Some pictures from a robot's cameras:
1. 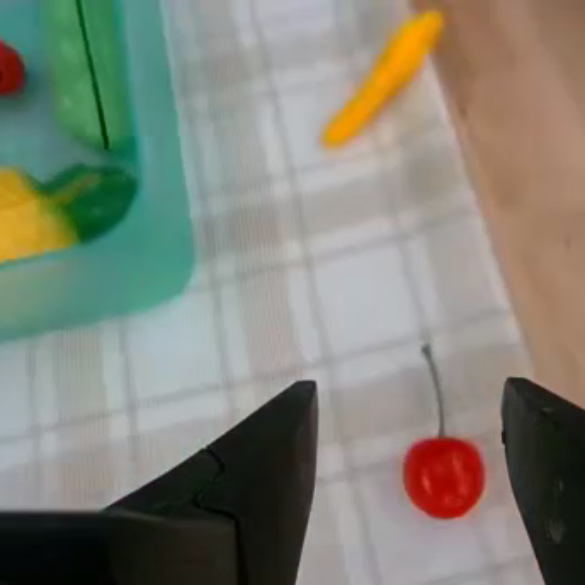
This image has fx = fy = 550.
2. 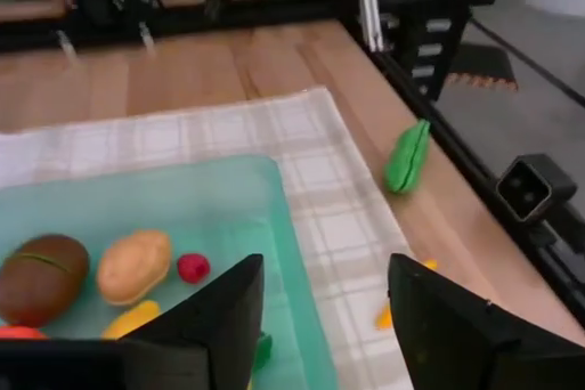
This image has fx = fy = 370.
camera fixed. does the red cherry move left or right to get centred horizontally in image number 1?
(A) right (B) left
B

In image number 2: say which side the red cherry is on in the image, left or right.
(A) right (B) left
B

